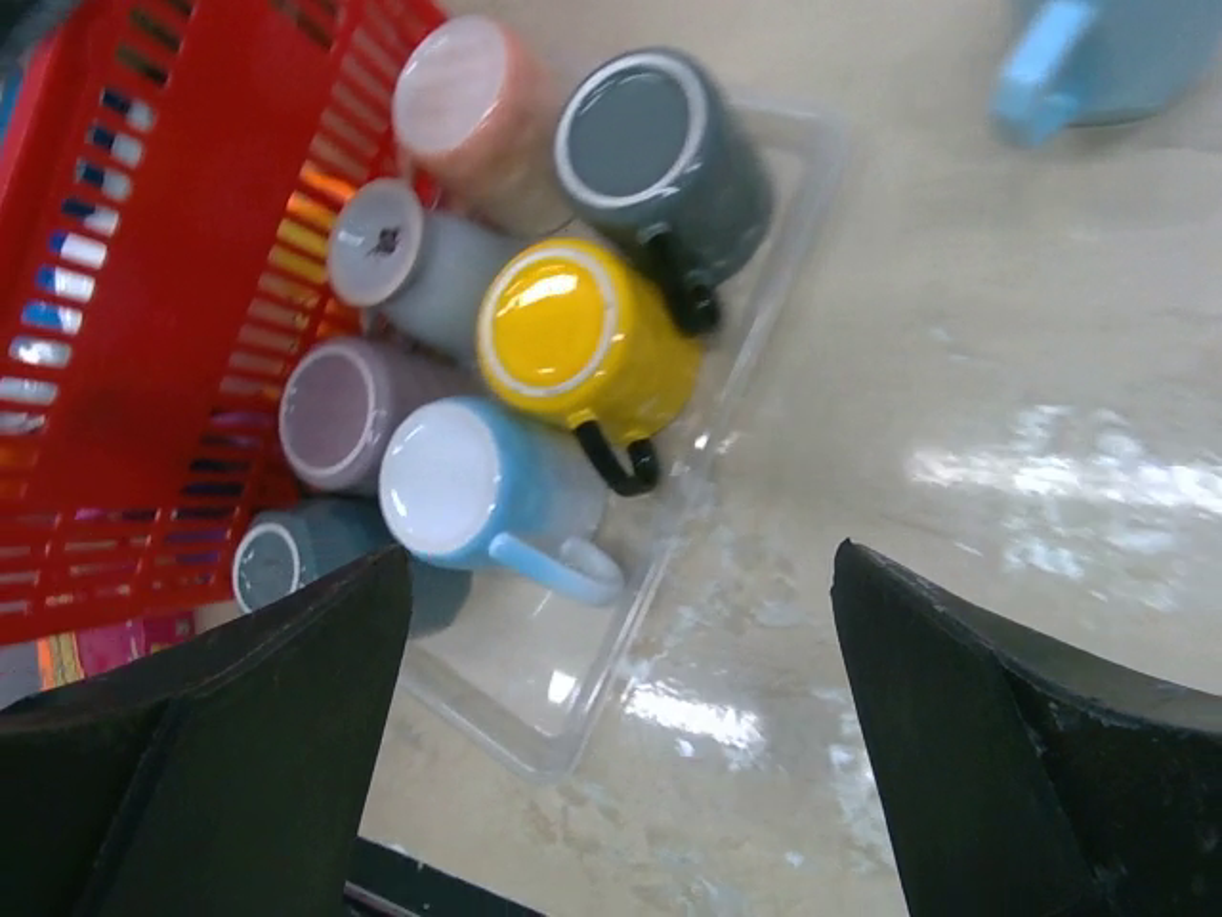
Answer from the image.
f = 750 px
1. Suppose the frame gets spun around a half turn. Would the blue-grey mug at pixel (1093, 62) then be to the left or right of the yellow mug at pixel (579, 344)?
left
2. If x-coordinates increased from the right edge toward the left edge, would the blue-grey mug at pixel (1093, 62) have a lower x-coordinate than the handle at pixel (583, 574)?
yes
